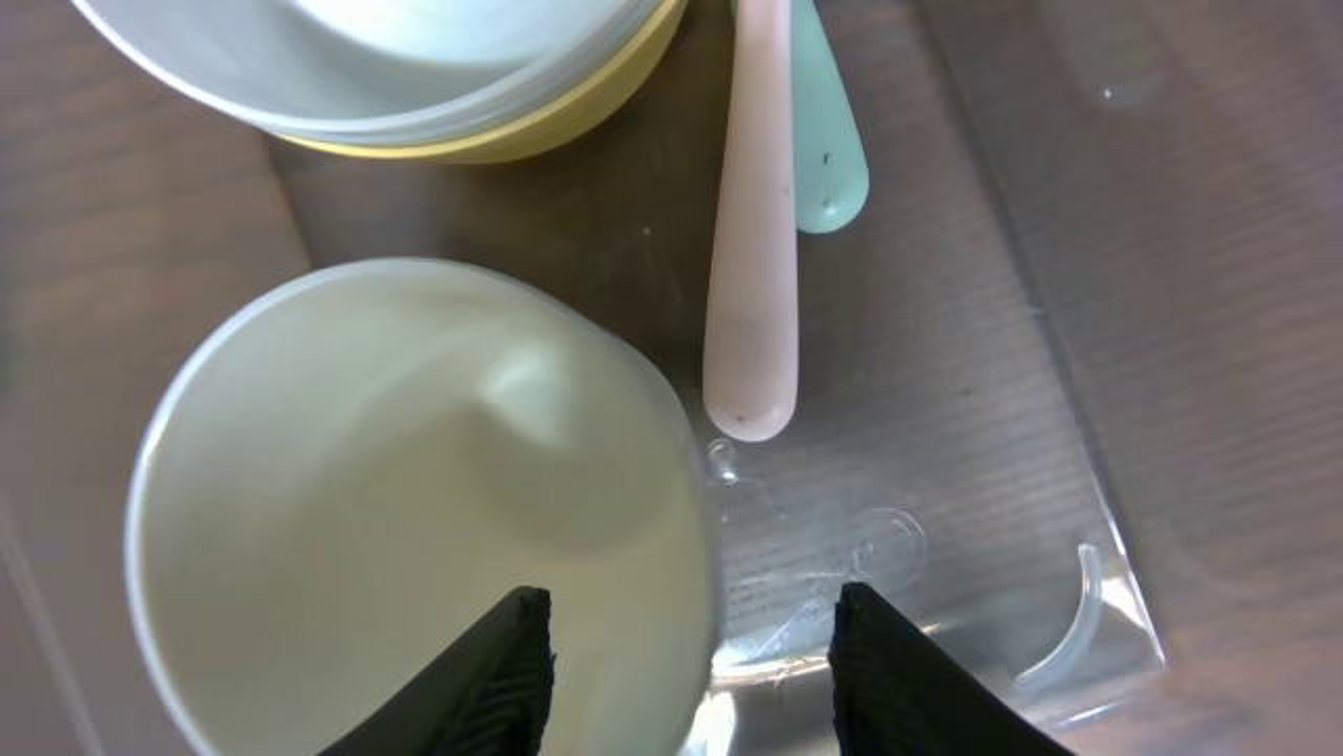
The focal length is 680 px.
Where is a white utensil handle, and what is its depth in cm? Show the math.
Location: (752, 276)
Opposite edges: (718, 220), (794, 220)
Size in pixels = 794 - 718 = 76 px
Physical size ≈ 1.7 cm
Depth = focal length * physical size / size in pixels = 680 * 1.7 / 76 = 15.2 cm
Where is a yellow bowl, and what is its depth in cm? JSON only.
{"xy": [603, 82], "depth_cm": 11.9}
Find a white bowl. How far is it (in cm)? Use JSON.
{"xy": [416, 452], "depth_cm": 15.4}
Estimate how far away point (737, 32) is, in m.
0.15
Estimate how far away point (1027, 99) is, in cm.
15.5
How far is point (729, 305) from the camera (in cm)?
16.1
